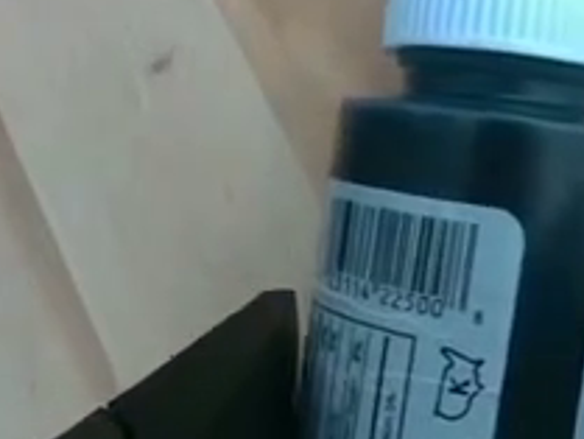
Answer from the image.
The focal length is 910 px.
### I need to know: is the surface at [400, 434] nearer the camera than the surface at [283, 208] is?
Yep.

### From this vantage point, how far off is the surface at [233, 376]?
8.2 cm.

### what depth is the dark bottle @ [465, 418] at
8.3 cm.

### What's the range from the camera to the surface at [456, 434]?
8.3 cm.

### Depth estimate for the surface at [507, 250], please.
8.0 cm.

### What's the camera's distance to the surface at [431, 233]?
8.3 cm.

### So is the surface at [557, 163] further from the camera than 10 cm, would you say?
Nope.

